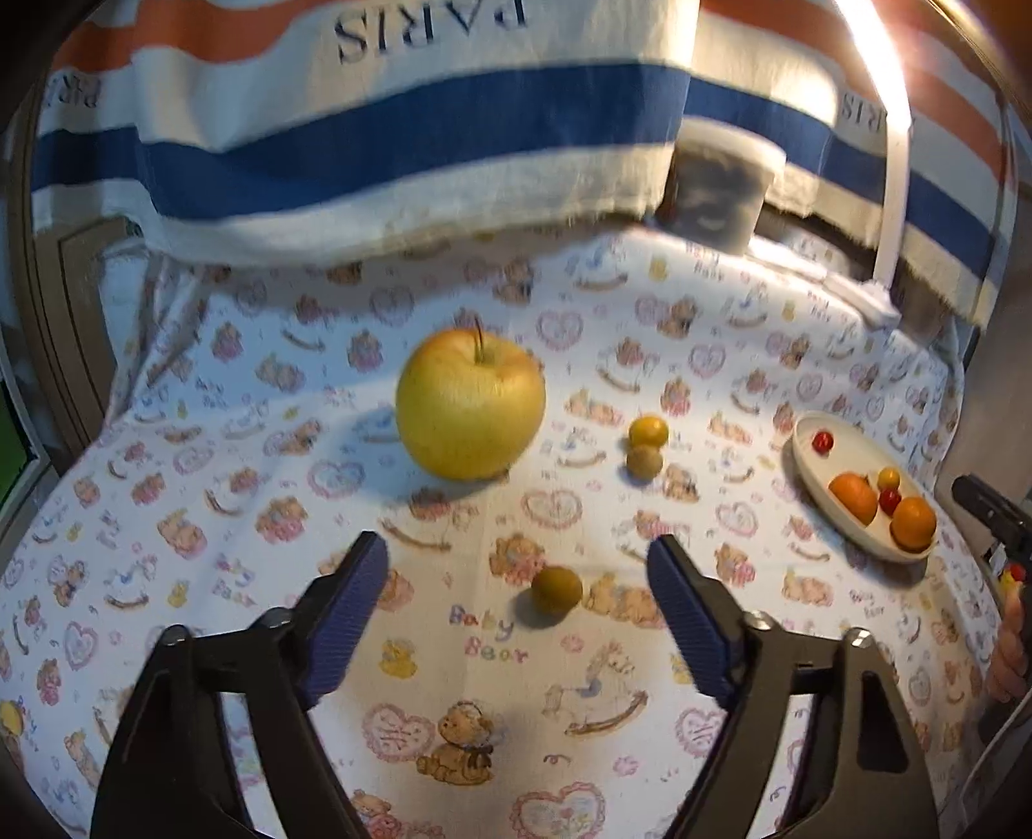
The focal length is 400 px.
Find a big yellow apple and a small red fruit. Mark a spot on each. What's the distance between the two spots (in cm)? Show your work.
Big yellow apple: at (471, 392), depth ≈ 19.6 cm
Small red fruit: at (822, 441), depth ≈ 30.3 cm
Difference in the image plane ≈ 32.6 cm
Depth difference = 30.3 - 19.6 = 10.7 cm
Straight-line distance = √(difference in the image plane² + depth difference²) = √(32.6² + 10.7²) = 34.3 cm
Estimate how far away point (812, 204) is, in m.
0.26
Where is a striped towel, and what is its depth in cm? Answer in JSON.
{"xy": [446, 111], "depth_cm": 17.5}
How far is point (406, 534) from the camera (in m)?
0.20
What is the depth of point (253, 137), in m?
0.15
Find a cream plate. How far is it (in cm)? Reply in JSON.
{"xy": [854, 452], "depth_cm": 31.0}
